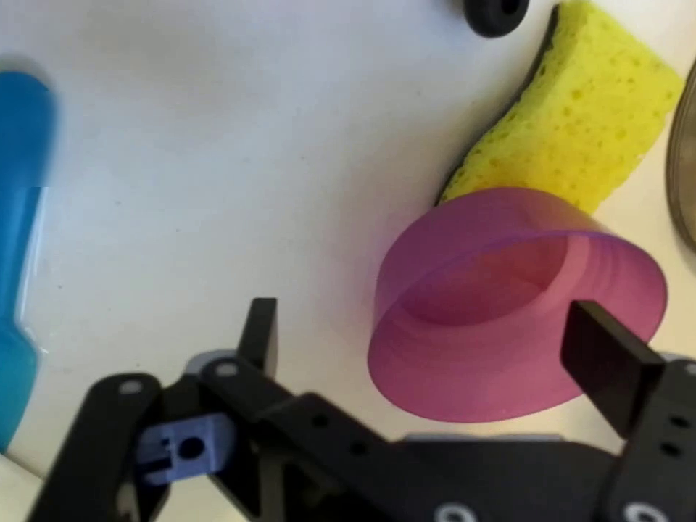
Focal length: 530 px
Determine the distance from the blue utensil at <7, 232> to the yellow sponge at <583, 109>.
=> around 9.1in
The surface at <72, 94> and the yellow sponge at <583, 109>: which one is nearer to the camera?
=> the surface at <72, 94>
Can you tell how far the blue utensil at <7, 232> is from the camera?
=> around 7.1in
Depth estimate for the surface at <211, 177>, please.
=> around 7.9in
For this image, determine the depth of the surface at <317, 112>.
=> around 8.1in
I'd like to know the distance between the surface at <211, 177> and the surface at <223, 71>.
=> around 1.5in
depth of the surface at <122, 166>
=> around 7.3in
